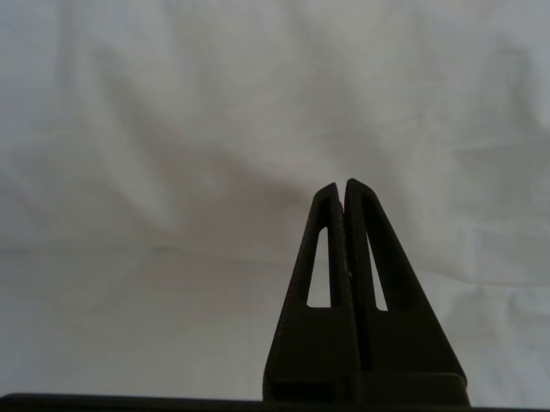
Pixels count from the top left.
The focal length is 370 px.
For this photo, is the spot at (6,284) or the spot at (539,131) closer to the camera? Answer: spot at (539,131)
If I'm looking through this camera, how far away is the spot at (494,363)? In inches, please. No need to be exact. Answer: 8
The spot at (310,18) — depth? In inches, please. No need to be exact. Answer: 5
